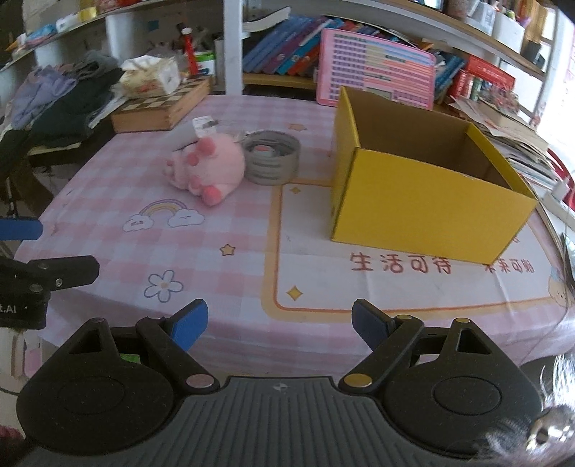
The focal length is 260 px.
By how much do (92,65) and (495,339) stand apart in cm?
94.3

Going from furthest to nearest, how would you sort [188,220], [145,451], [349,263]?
[188,220] → [349,263] → [145,451]

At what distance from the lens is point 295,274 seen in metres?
0.263

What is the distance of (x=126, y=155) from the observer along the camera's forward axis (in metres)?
0.409

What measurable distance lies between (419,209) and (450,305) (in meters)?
0.111

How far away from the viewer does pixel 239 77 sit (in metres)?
0.592

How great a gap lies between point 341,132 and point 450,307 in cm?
24.3

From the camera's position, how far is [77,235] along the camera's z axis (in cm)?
27.9

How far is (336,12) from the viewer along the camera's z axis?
23.47 inches

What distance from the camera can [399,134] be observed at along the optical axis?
384mm

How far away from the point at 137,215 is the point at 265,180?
6.85 inches

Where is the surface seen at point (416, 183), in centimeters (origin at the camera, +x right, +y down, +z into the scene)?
(12.7, -5.1, 21.9)

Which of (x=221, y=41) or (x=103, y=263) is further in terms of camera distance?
(x=221, y=41)

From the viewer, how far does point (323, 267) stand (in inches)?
10.65

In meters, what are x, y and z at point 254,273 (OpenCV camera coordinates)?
(-0.023, 0.033, 0.261)

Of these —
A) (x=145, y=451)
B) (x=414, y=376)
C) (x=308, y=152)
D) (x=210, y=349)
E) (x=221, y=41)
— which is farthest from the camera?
(x=221, y=41)

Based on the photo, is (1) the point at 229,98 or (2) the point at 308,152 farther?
(1) the point at 229,98

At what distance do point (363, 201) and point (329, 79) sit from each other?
481 millimetres

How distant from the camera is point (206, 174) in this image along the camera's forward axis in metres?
0.299

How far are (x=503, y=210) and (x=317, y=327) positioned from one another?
0.782 ft

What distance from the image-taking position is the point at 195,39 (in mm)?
595

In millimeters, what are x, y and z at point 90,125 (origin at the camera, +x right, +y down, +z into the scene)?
(-400, -242, 432)

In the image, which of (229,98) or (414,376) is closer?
(414,376)
